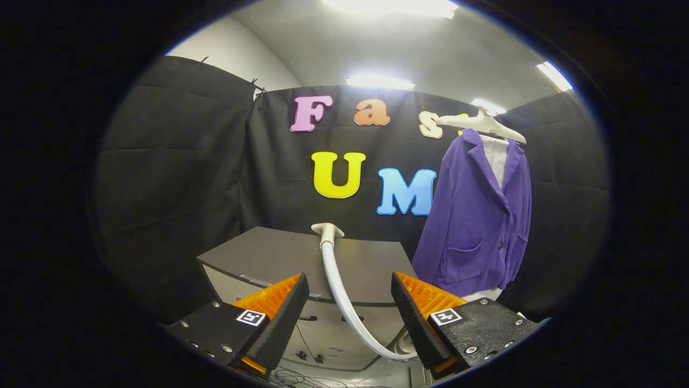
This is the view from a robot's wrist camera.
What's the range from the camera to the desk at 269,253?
About 43.7 centimeters from the camera.
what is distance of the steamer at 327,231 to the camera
Maybe 47.4 centimeters.
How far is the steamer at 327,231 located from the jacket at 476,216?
Around 43.2 centimeters.
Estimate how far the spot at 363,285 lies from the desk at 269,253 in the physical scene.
Close to 27.7 centimeters.
